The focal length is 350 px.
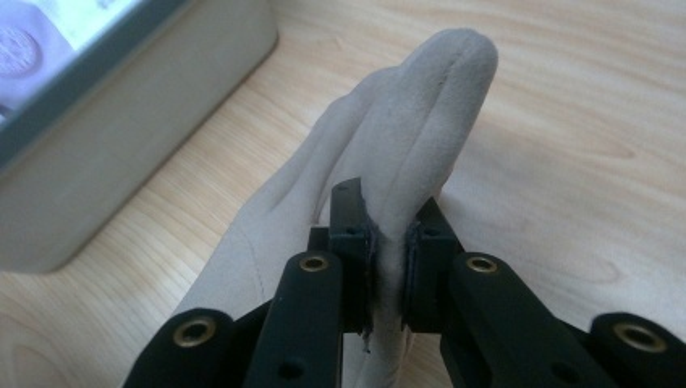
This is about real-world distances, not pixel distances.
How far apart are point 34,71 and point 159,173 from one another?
9.2cm

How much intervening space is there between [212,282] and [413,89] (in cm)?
15.6

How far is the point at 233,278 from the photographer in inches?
7.24

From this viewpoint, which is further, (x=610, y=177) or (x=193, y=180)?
(x=193, y=180)

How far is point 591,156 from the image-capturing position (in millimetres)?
184

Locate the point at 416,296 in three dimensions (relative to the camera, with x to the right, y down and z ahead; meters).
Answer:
(0.017, 0.024, 0.080)

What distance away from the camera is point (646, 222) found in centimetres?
16.5

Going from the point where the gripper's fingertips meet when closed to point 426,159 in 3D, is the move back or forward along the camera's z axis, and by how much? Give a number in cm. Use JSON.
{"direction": "back", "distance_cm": 2.8}

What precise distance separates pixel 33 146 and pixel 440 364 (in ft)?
0.73

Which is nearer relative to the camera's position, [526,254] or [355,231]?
[355,231]

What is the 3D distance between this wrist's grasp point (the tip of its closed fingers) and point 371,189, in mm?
21

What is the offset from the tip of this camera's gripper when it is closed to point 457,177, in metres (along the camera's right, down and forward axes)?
(0.055, -0.016, 0.084)

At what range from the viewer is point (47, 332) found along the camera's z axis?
212mm

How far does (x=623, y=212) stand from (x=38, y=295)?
1.118 ft

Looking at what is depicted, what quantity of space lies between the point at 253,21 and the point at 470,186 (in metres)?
0.18

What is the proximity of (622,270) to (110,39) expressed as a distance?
0.27 m

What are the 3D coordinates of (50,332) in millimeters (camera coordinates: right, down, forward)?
(-176, 84, 211)

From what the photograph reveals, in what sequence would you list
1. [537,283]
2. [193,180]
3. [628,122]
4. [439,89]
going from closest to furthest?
[439,89]
[537,283]
[628,122]
[193,180]

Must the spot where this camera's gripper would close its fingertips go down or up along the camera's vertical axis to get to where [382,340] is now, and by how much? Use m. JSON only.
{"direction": "down", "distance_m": 0.032}

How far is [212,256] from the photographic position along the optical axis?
201mm

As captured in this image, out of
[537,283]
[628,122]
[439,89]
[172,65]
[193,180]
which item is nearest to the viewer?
[439,89]

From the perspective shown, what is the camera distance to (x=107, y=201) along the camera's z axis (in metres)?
0.23

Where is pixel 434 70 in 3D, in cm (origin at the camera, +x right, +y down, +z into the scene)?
(2.0, -2.7, 7.7)

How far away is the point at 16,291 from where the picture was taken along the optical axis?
228 millimetres

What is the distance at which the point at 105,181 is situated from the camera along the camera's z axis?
0.22 meters

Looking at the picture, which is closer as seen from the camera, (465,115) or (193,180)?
(465,115)

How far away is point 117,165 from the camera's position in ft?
0.72
